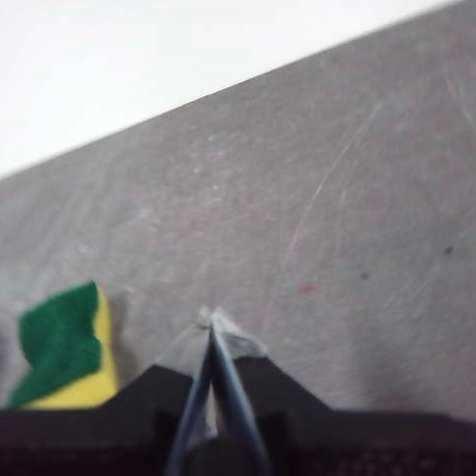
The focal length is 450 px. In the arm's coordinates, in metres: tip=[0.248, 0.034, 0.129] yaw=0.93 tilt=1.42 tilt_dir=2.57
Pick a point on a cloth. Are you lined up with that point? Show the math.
Cloth: pixel (66, 348)
Spot straight below the gripper: below the image
Error right in the image ≈ -0.140 m
Error up in the image ≈ 0.120 m
Image right, in the arm's axes = (cos(yaw), sin(yaw)) = (cos(0.93), sin(0.93)) = (0.598, 0.802)
Image up, in the arm's axes = (-sin(yaw), cos(yaw)) = (-0.802, 0.598)
Move = error right × image right + error up × image up = -0.140 × (0.598, 0.802) + 0.120 × (-0.802, 0.598) = (-0.180, -0.041) m
New position = tip + move = (0.248, 0.034) + (-0.180, -0.041) = (0.068, -0.007) m
Distance to move = √((-0.180)² + (-0.041)²) = 0.185 m
Lined up (within 0.02 m)? 0.185 ≥ 0.02, so no
